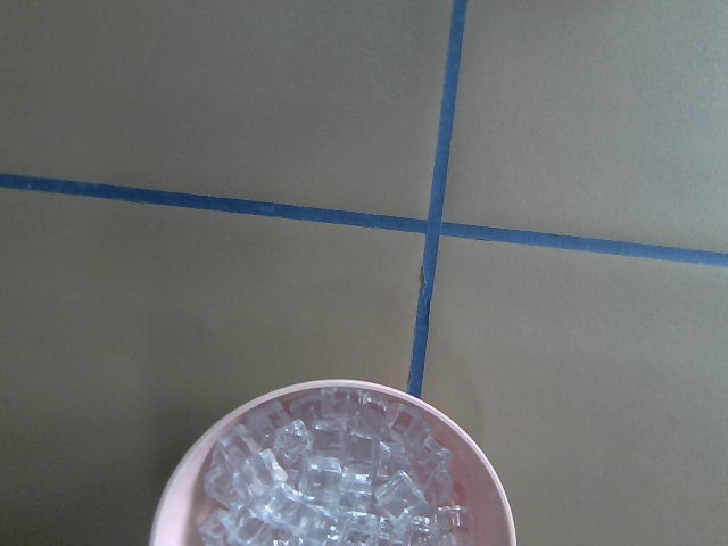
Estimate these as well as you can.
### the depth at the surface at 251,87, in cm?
~37.8 centimeters

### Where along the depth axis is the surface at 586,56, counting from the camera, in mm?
~387 millimeters

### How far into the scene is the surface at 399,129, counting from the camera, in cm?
~38.3 centimeters

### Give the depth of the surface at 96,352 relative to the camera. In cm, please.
~37.8 centimeters

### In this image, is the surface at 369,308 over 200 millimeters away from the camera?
yes

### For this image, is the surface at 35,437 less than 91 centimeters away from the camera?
yes

